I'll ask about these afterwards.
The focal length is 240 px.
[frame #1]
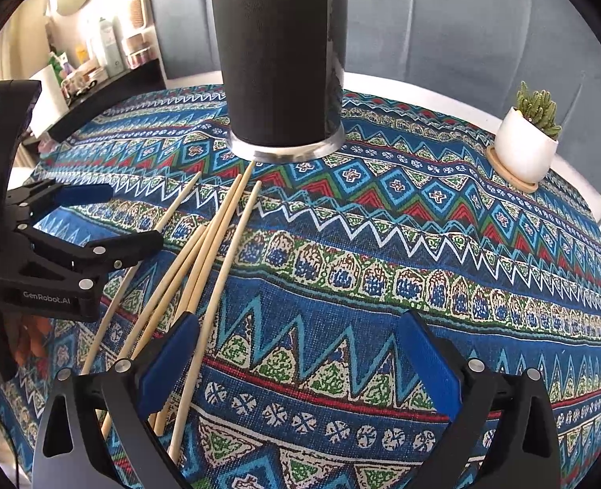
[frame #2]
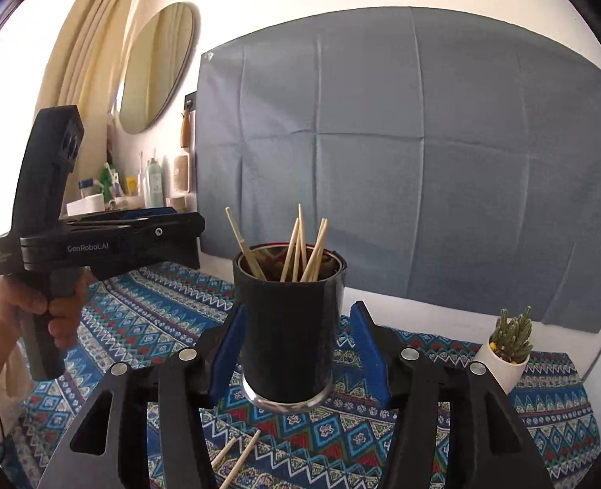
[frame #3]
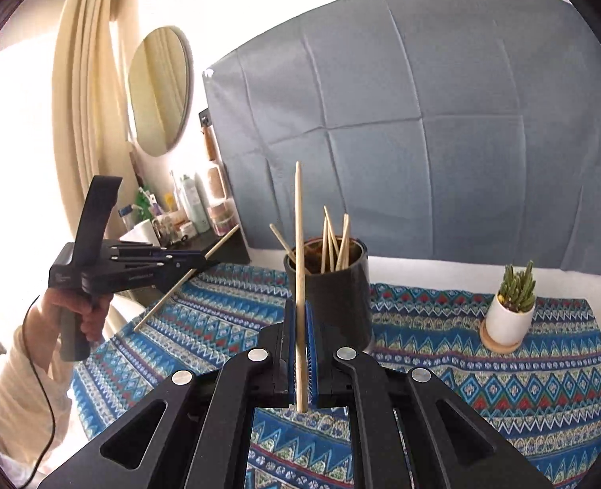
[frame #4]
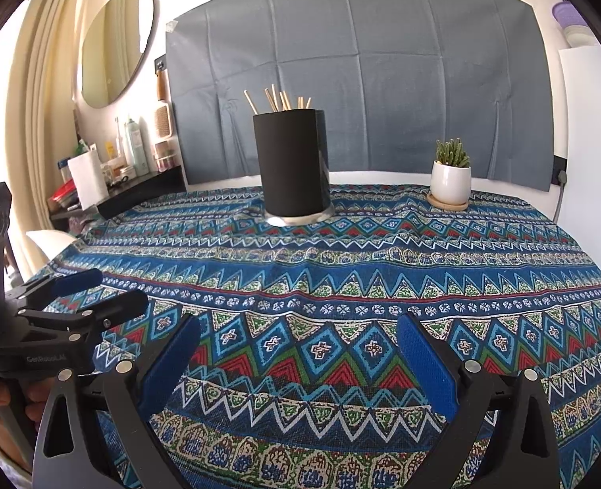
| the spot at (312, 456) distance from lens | 9.4 cm. |
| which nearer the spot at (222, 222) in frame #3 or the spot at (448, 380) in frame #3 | The spot at (448, 380) in frame #3. |
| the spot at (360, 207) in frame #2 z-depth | 45.1 cm. |
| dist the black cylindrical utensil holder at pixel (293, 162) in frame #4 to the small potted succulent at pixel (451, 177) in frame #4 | 26.3 cm. |
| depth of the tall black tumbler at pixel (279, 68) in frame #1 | 13.8 cm. |
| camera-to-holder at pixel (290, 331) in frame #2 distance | 19.7 cm. |
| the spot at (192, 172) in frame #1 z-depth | 19.0 cm. |
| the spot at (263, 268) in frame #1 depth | 13.5 cm. |
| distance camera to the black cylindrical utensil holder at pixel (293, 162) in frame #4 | 32.3 cm. |
